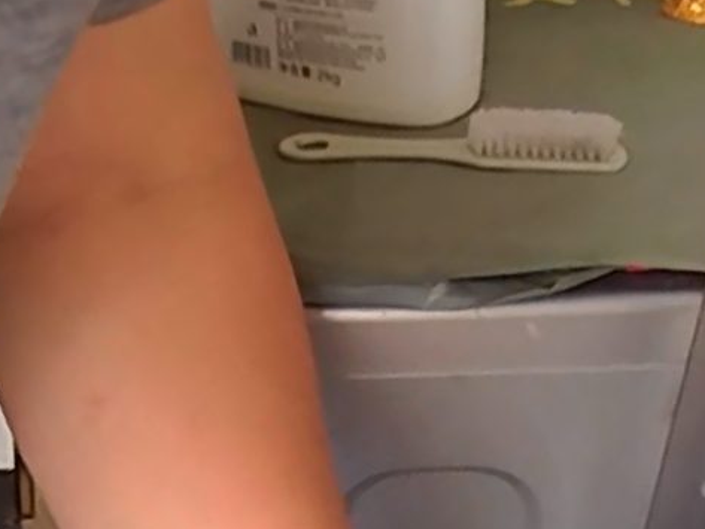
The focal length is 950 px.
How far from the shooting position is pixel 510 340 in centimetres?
33.1

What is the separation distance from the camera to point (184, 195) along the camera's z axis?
273mm

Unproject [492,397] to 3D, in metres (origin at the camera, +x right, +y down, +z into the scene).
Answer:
(0.052, 0.049, 0.346)

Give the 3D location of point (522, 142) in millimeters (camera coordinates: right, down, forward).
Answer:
(77, -55, 421)

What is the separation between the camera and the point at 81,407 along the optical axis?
0.869ft

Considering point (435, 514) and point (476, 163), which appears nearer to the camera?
point (435, 514)

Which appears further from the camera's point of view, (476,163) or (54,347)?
(476,163)

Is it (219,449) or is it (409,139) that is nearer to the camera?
(219,449)

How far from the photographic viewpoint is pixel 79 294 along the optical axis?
0.270m

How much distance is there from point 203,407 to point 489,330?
0.355 feet

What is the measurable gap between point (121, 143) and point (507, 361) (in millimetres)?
153

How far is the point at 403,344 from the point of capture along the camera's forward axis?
1.101 feet

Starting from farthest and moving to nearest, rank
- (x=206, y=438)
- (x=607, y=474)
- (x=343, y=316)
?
(x=607, y=474)
(x=343, y=316)
(x=206, y=438)

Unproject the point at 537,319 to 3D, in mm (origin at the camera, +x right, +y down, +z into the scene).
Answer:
(65, 19, 325)

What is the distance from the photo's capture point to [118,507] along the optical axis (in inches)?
10.46

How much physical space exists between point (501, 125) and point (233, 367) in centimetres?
20.8

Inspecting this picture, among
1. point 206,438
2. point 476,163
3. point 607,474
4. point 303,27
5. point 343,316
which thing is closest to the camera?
point 206,438

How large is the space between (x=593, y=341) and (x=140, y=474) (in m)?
0.158

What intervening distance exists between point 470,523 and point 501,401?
5.8 centimetres

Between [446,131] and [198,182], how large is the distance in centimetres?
19.5

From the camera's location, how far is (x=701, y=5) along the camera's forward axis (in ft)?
2.024

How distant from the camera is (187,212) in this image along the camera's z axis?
0.273 metres

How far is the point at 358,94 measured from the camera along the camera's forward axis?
47.1cm
